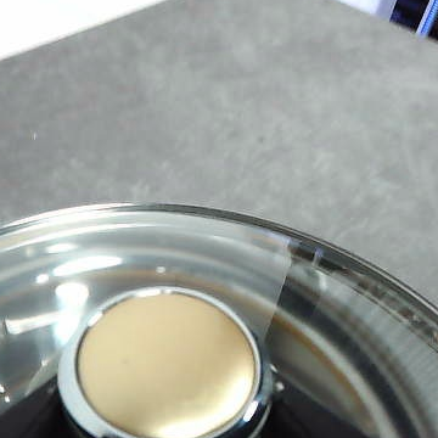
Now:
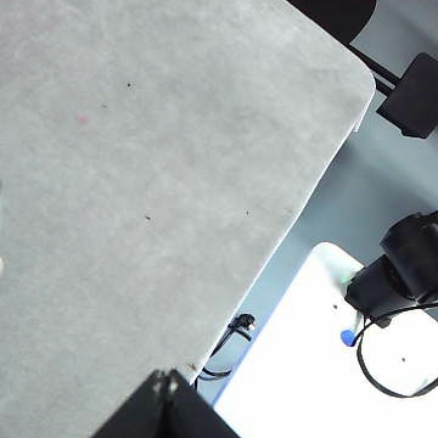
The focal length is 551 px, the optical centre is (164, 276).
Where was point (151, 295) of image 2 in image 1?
out of view
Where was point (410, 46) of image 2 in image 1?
out of view
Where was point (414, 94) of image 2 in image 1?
out of view
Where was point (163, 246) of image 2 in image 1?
out of view
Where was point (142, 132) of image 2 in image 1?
out of view
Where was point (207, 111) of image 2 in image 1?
out of view
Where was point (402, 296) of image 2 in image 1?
out of view
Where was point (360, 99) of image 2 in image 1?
out of view
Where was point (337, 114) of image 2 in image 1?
out of view
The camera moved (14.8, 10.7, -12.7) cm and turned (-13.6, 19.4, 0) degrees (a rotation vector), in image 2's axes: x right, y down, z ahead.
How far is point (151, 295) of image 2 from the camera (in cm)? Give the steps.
Match in image 1: out of view, so can't triangulate
Depth ≈ 53.0 cm
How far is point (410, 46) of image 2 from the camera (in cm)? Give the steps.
Match in image 1: out of view, so can't triangulate
Depth ≈ 264.6 cm
